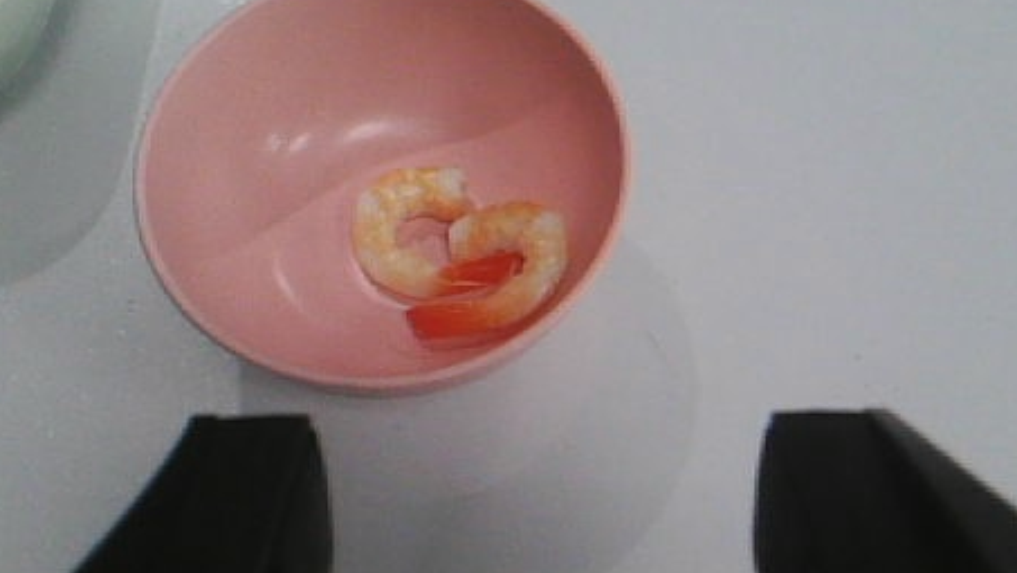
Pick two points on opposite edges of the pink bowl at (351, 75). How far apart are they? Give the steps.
Real size ≈ 13.3 cm
Edge pixels: (138, 178), (627, 178)
Size in the image = 627 - 138 = 489 px
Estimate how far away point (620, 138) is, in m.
0.312
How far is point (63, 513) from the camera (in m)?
0.316
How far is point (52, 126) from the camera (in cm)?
37.7
